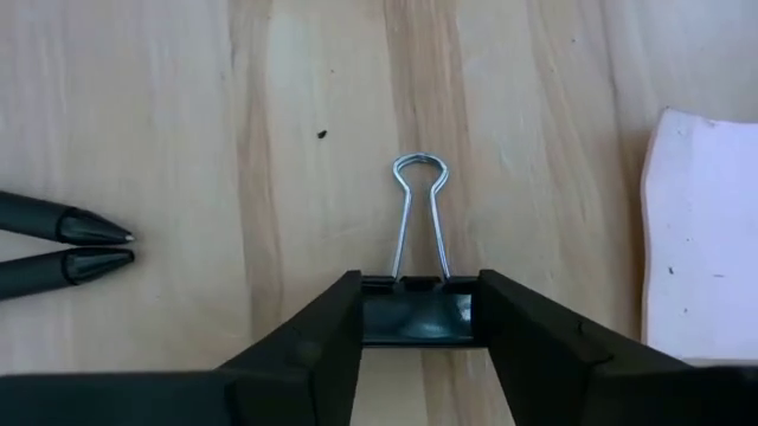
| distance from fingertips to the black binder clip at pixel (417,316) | 1.3 cm |
